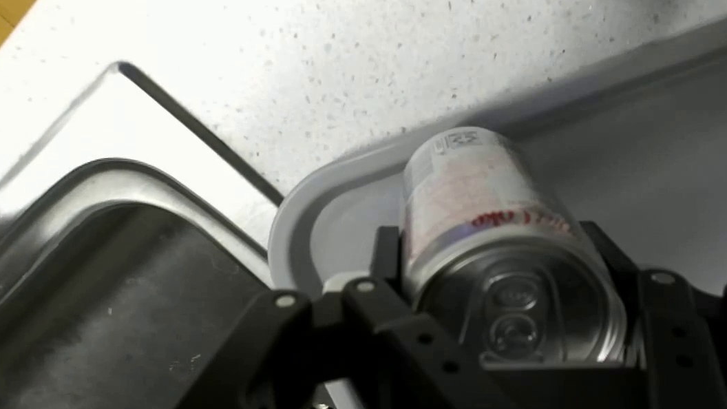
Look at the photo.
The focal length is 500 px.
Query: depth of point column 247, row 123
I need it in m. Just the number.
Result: 0.268
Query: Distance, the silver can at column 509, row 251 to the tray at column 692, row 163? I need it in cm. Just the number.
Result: 19.2
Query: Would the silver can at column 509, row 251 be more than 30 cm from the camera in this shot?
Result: no
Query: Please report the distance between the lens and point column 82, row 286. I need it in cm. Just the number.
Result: 44.0
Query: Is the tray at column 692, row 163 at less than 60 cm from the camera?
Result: yes
